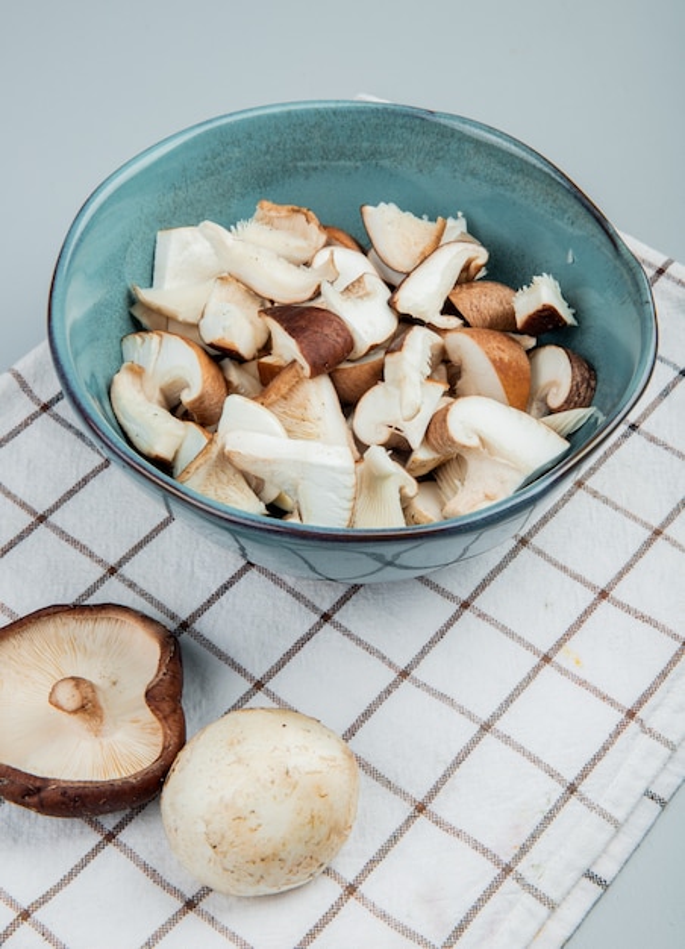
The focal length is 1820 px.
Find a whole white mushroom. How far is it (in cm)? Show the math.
Position in the image: (259, 801)
Edges: (175, 852), (349, 749)
Span in the image = √((349 − 175)² + (852 − 749)²) = 202 px
Real span ≈ 5.7 cm
Distance = focal length × real span / span in the image = 1820 × 5.7 / 202 = 51.4 cm
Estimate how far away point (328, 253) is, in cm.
57.8
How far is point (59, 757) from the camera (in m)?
0.536
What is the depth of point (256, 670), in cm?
56.4
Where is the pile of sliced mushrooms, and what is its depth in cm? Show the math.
Position in the image: (347, 369)
Edges: (125, 346), (593, 391)
Span in the image = √((593 − 125)² + (391 − 346)²) = 470 px
Real span ≈ 14.4 cm
Distance = focal length × real span / span in the image = 1820 × 14.4 / 470 = 55.8 cm
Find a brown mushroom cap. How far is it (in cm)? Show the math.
Position in the image: (308, 337)
Edges: (261, 311), (349, 353)
Span in the image = √((349 − 261)² + (353 − 311)²) = 98 px
Real span ≈ 2.9 cm
Distance = focal length × real span / span in the image = 1820 × 2.9 / 98 = 53.9 cm
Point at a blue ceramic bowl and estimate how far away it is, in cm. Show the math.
Position in the image: (335, 193)
Edges: (58, 275), (649, 302)
Span in the image = √((649 − 58)² + (302 − 275)²) = 592 px
Real span ≈ 18.8 cm
Distance = focal length × real span / span in the image = 1820 × 18.8 / 592 = 57.8 cm
